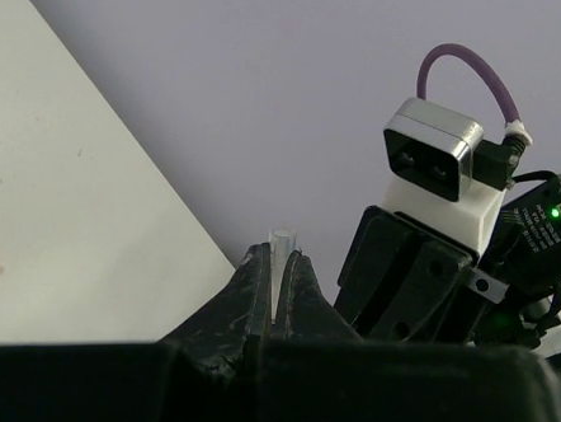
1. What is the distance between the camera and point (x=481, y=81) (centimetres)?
Depth: 65.2 centimetres.
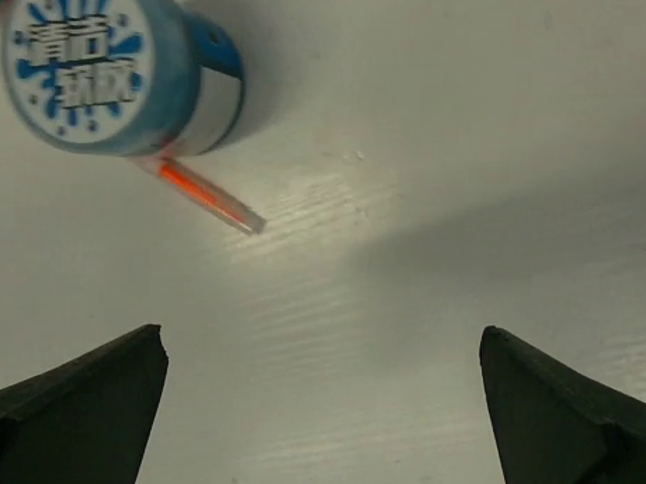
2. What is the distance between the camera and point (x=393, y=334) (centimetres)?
Depth: 24.7 centimetres.
